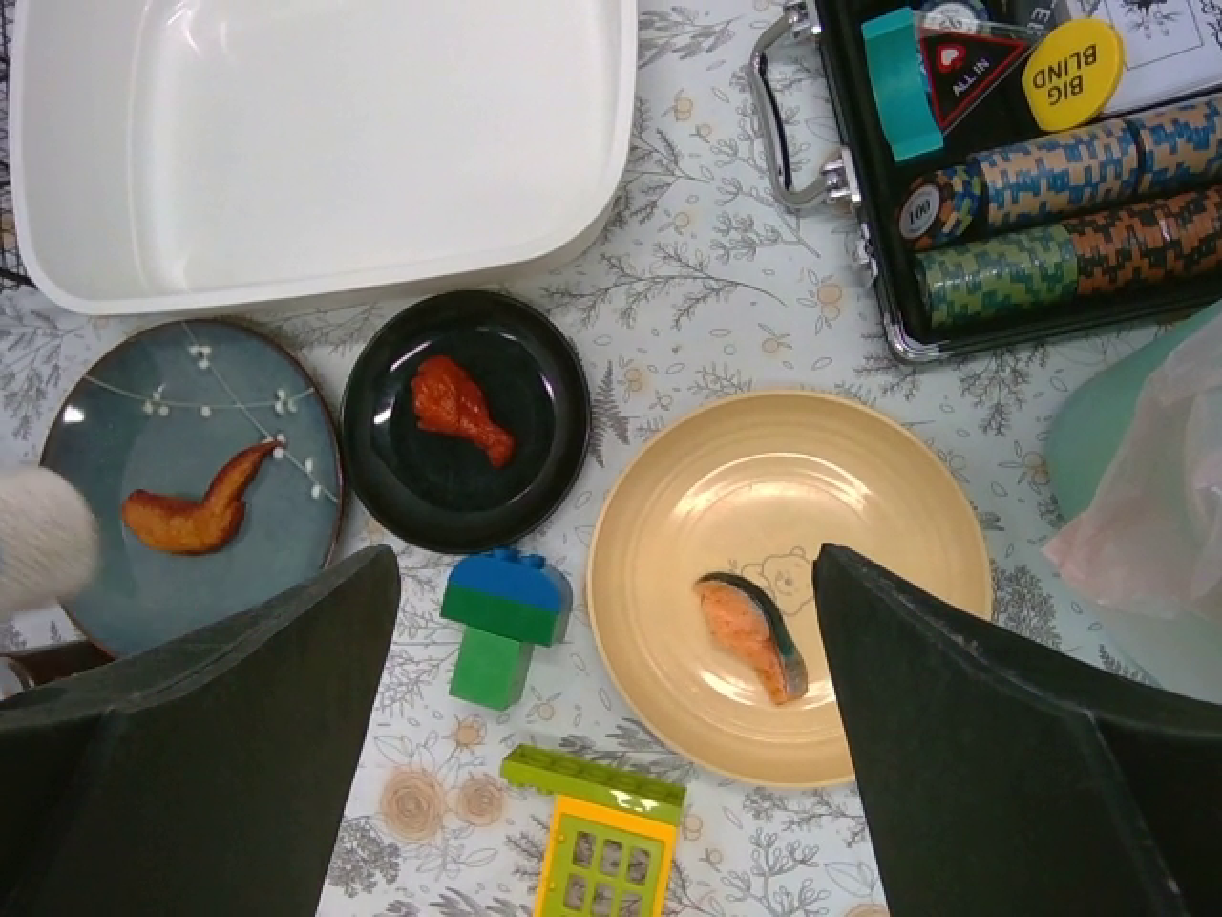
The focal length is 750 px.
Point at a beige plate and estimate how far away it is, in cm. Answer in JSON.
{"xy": [757, 478], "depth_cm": 40.4}
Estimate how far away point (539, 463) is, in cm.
42.3
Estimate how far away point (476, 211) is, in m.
0.451
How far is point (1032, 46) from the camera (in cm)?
37.9
